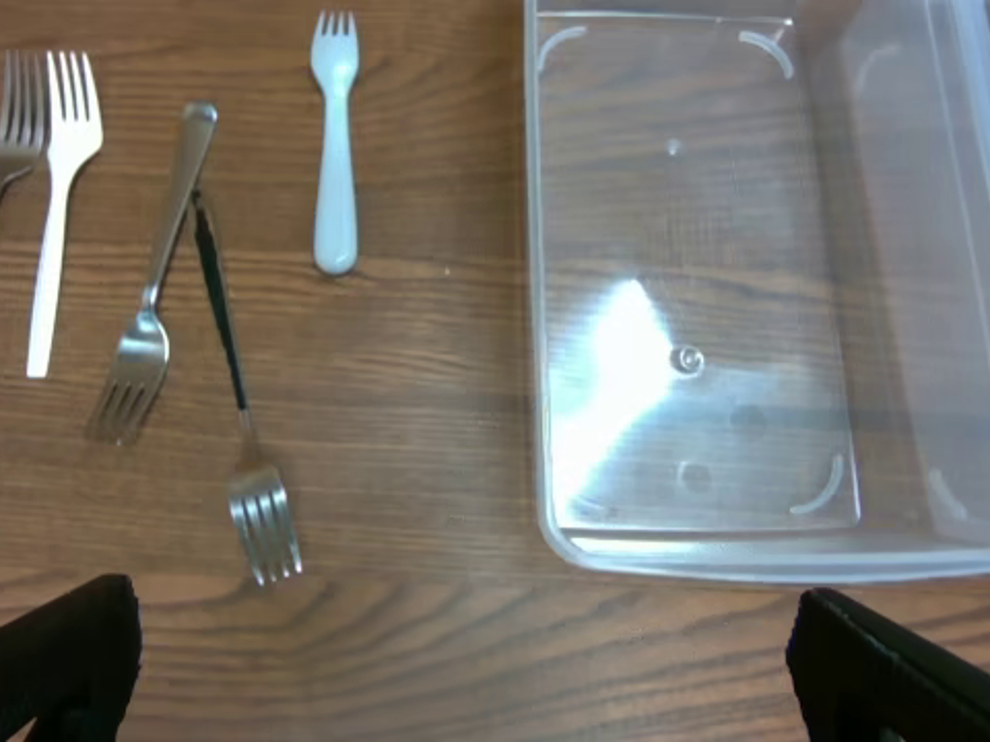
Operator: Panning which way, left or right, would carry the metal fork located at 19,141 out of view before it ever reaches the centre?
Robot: right
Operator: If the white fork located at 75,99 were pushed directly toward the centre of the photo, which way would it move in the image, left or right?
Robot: right
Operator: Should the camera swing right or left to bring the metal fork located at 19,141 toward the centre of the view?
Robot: left
